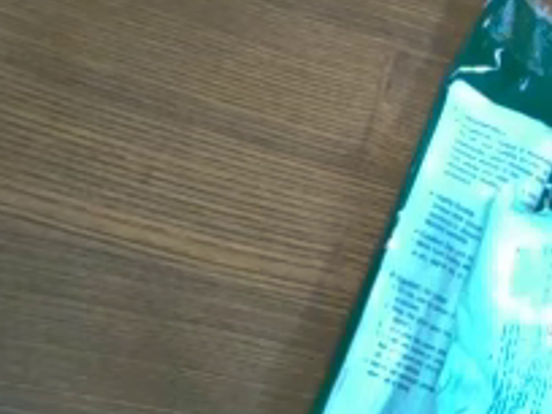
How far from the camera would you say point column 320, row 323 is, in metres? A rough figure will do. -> About 0.33 metres
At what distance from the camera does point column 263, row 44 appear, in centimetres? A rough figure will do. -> About 32 centimetres
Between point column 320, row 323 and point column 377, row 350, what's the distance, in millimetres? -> About 24 millimetres
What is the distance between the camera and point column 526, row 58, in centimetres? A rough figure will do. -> About 34 centimetres
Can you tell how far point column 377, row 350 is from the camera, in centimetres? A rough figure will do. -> About 32 centimetres
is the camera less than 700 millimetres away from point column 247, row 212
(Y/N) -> Y
